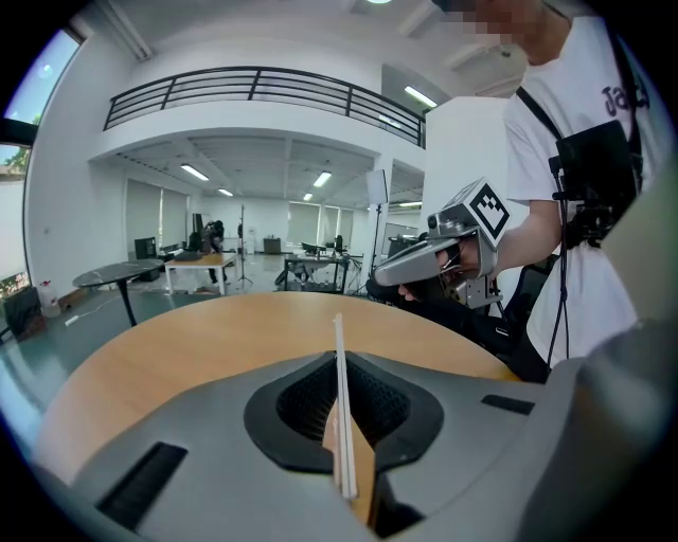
1. Say whether point (329,218) sits closer to the lens than point (375,192) does.
(a) Yes
(b) No
(b) No
2. What's the camera's distance to point (278,333)?
(a) 1.2 feet
(b) 2.4 feet
(c) 0.6 feet
(d) 5.0 feet
(a) 1.2 feet
3. How far is point (431,151) to point (278,333)?
(a) 21.3 feet
(b) 10.8 feet
(b) 10.8 feet
4. What's the length of the vector from point (268,325) to point (329,218)?
(a) 3.5 feet
(b) 16.4 feet
(c) 35.6 feet
(d) 7.6 feet
(b) 16.4 feet
5. In this picture, how far from the camera is point (431,151)?
(a) 6.7 feet
(b) 19.8 feet
(c) 11.5 feet
(d) 34.2 feet
(a) 6.7 feet
